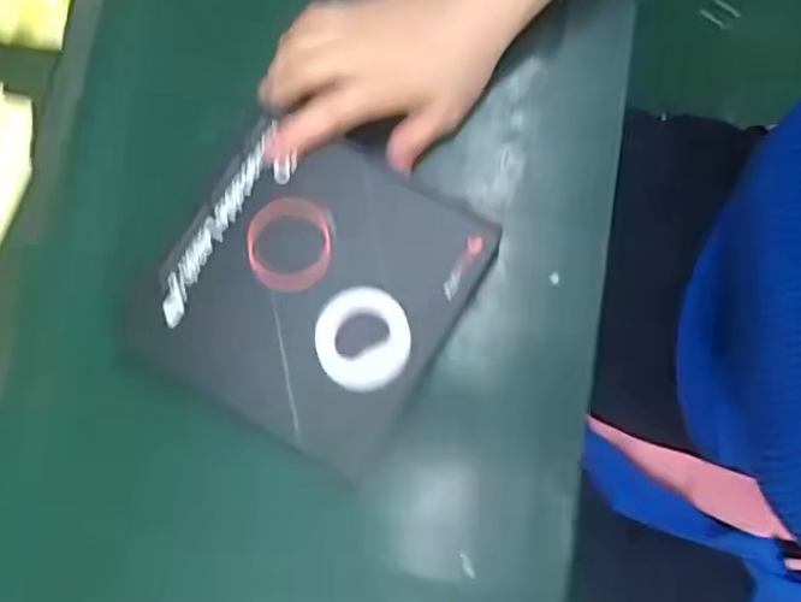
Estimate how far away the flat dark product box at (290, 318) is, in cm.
38.3
